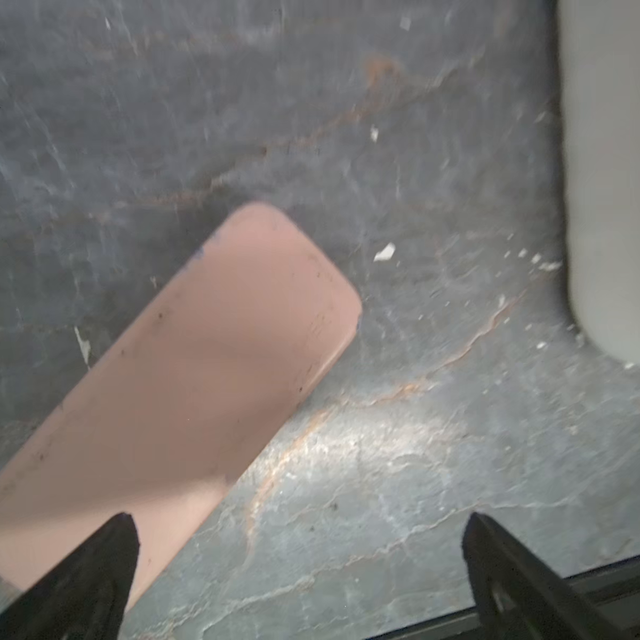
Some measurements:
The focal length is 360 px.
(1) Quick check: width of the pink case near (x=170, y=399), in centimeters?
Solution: Roughly 6.5 cm.
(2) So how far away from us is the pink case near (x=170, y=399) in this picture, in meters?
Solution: Roughly 0.130 m.
